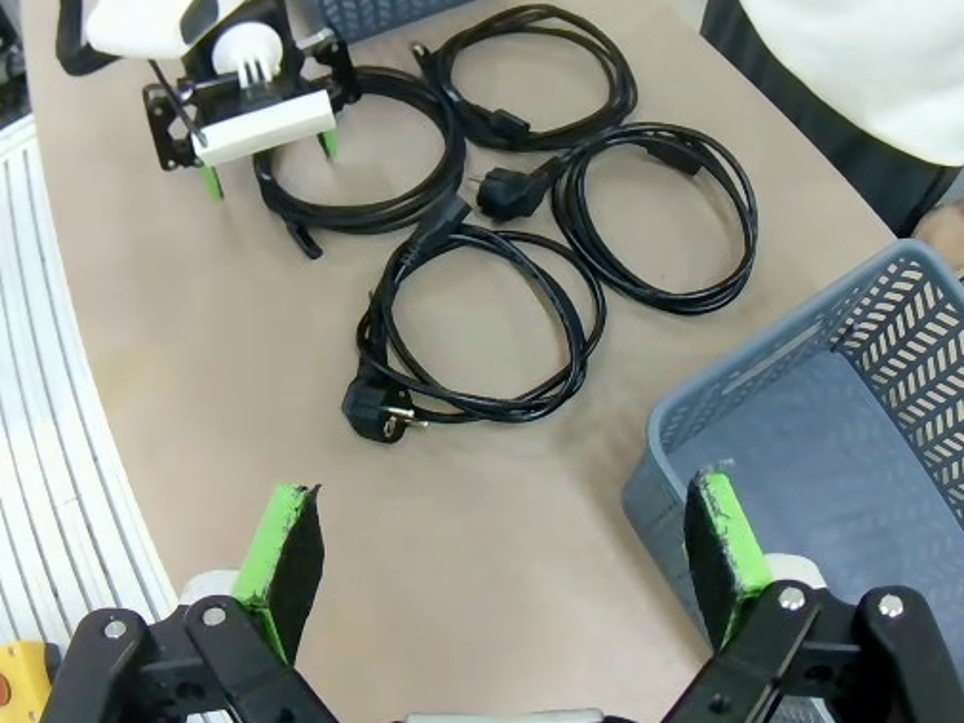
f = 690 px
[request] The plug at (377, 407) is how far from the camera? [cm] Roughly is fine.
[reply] 40
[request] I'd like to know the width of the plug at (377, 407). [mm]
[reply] 43
